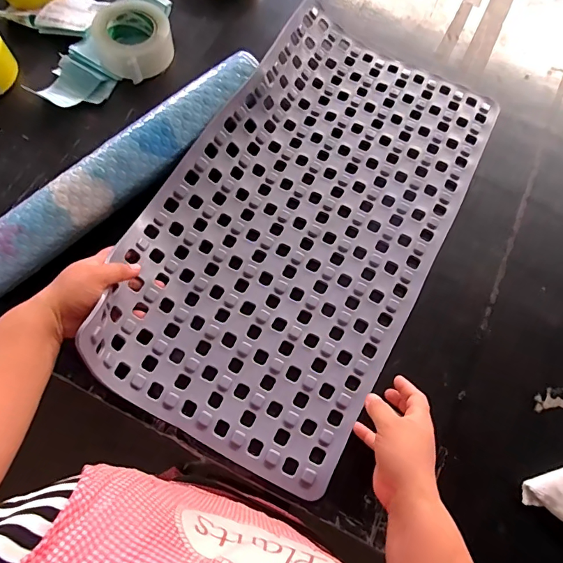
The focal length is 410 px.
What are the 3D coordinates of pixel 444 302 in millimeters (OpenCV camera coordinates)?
(220, 29, 557)

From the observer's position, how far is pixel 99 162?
0.541 metres

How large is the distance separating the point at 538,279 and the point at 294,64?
1.630 ft

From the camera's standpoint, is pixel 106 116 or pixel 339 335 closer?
pixel 339 335

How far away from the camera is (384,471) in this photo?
39.5cm

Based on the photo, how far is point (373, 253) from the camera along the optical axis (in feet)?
1.925

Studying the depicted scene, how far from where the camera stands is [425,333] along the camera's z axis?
547 millimetres

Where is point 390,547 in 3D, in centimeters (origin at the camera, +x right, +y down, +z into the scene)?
(10.0, 24.6, 37.3)

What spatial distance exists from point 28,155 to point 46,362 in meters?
0.379

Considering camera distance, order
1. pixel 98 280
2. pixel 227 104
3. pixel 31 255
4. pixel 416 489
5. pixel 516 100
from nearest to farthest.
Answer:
pixel 416 489 → pixel 98 280 → pixel 31 255 → pixel 227 104 → pixel 516 100

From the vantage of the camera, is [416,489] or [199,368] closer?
[416,489]

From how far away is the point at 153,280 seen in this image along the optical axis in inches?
21.44

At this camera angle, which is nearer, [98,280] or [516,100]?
[98,280]

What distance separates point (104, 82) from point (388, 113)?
0.472 metres

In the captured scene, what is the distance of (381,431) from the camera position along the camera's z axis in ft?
1.342

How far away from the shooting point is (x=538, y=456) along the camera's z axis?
1.632 ft

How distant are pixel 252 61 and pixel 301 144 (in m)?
0.139

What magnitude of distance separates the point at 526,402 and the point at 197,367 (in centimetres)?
42.3

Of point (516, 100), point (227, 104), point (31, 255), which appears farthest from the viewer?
point (516, 100)

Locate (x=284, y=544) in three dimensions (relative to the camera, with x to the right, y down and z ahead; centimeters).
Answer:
(0.3, 20.1, 30.6)

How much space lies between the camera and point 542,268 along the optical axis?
0.593 metres

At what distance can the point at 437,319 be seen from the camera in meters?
0.550

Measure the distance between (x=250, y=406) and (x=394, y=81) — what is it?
58.0cm
